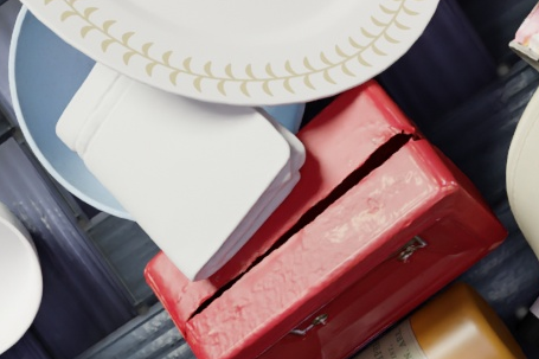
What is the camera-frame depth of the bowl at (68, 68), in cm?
58.2
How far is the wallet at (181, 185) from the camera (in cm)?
52.0
